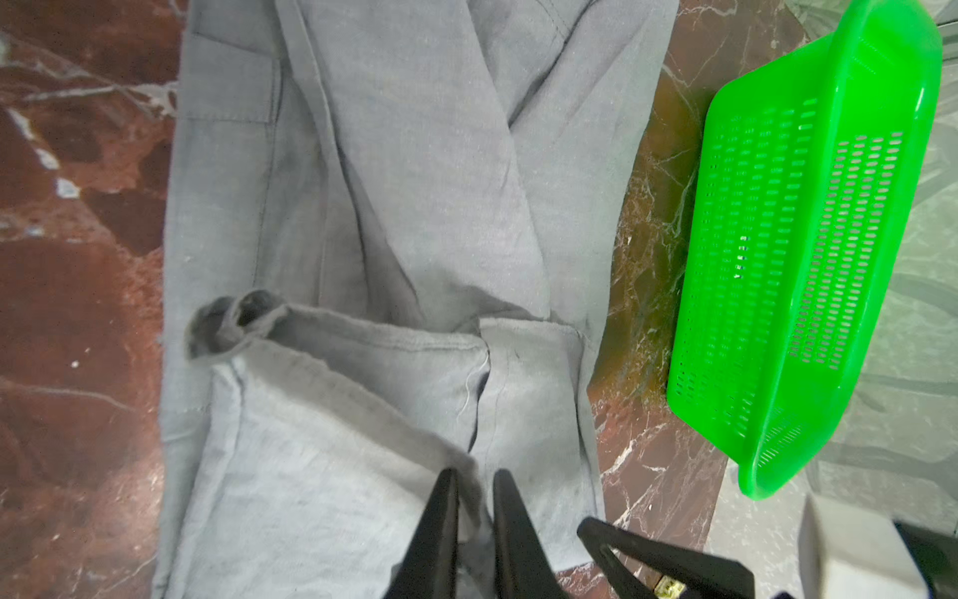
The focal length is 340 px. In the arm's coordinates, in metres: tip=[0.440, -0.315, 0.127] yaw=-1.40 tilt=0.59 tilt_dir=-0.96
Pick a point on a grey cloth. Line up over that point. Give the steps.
Grey cloth: at (404, 146)
Going straight down, the gripper lands at: (474, 493)
Gap right in the picture ≈ 0.014 m, after correcting for the viewing angle (in raw pixels, the point is left of the landing spot)
Gap up in the picture ≈ 0.098 m
Picture right, in the arm's axes = (cos(yaw), sin(yaw)) = (cos(-1.40), sin(-1.40)) = (0.170, -0.985)
Picture up, in the arm's axes = (-sin(yaw), cos(yaw)) = (0.985, 0.170)
Move = gap right × picture right + gap up × picture up = 0.014 × (0.170, -0.985) + 0.098 × (0.985, 0.170) = (0.099, 0.003) m
Goal = tip + move = (0.440, -0.315) + (0.099, 0.003) = (0.539, -0.312) m
Length of the move = √(0.099² + 0.003²) = 0.099 m
Already lined up (within 0.02 m)? 0.099 ≥ 0.02, so no
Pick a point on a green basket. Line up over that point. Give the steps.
Green basket: at (816, 128)
Going straight down, the gripper lands at: (474, 493)
Gap right in the picture ≈ 0.266 m
Gap up in the picture ≈ 0.122 m
Picture right, in the arm's axes = (cos(yaw), sin(yaw)) = (cos(-1.40), sin(-1.40)) = (0.170, -0.985)
Picture up, in the arm's axes = (-sin(yaw), cos(yaw)) = (0.985, 0.170)
Move = gap right × picture right + gap up × picture up = 0.266 × (0.170, -0.985) + 0.122 × (0.985, 0.170) = (0.165, -0.241) m
Goal = tip + move = (0.440, -0.315) + (0.165, -0.241) = (0.605, -0.556) m
Length of the move = √(0.165² + (-0.241)²) = 0.292 m
Already lined up (within 0.02 m)? 0.292 ≥ 0.02, so no
